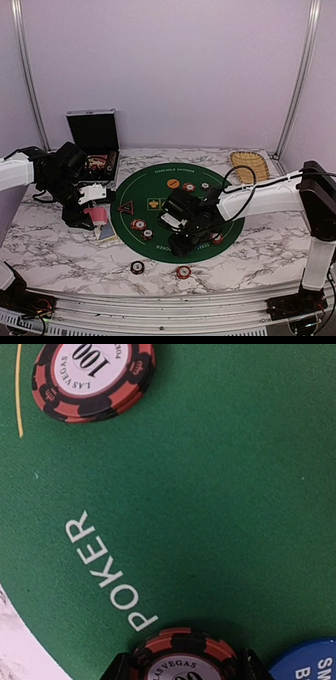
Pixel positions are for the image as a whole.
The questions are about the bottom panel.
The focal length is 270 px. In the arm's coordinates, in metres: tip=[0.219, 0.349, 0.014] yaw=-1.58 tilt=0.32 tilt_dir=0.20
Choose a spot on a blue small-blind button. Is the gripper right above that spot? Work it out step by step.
Blue small-blind button: at (315, 677)
Going straight down, the gripper lands at: (184, 665)
Error right in the picture ≈ 0.053 m
Error up in the picture ≈ -0.009 m
Picture right, in the arm's axes = (cos(yaw), sin(yaw)) = (cos(-1.58), sin(-1.58)) = (-0.009, -1.000)
Picture up, in the arm's axes = (-sin(yaw), cos(yaw)) = (1.000, -0.009)
Move = error right × picture right + error up × picture up = 0.053 × (-0.009, -1.000) + (-0.009) × (1.000, -0.009) = (-0.009, -0.053) m
New position = tip + move = (0.219, 0.349) + (-0.009, -0.053) = (0.210, 0.296) m
Distance to move = √((-0.009)² + (-0.053)²) = 0.054 m
Lined up (within 0.02 m)? 0.054 ≥ 0.02, so no
